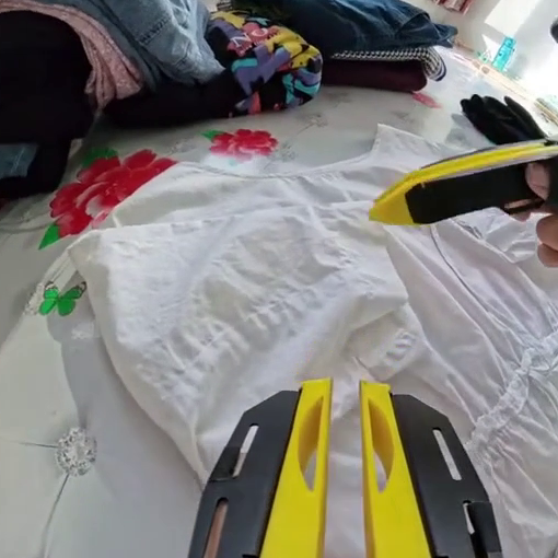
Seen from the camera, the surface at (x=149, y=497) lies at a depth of 15 cm.
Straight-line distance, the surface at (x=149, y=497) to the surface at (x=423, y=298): 24 cm.
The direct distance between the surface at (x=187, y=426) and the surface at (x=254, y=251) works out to 12 cm.
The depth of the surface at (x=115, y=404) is 18 cm.
